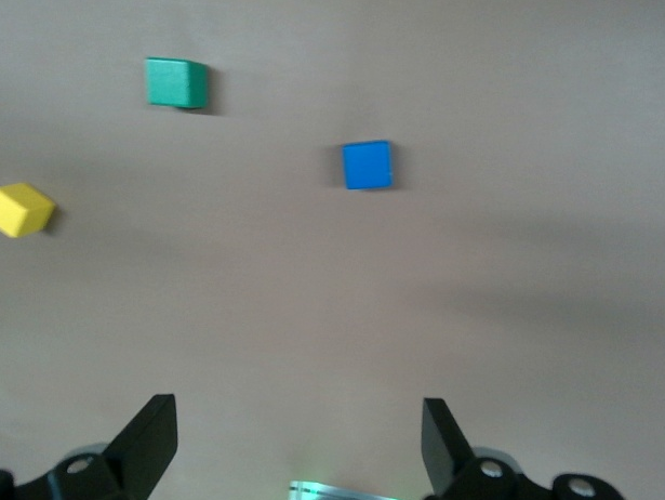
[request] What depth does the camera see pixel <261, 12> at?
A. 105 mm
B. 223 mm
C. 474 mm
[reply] C. 474 mm
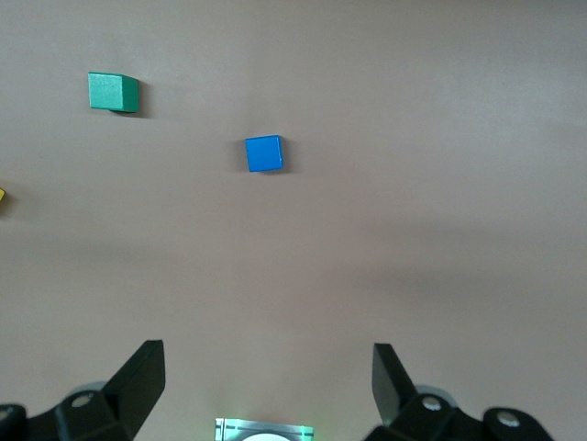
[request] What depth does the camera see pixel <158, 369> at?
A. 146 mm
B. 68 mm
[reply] A. 146 mm
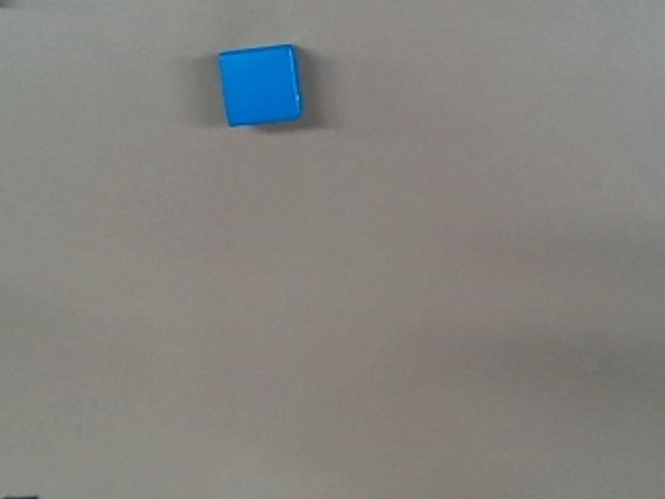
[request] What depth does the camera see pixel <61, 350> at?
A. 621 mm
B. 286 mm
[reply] A. 621 mm
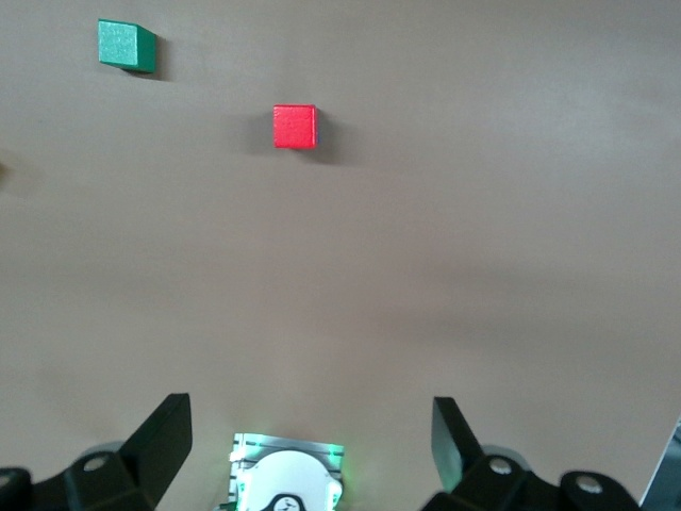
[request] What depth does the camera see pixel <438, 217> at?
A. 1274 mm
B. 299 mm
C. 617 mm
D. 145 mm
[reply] C. 617 mm
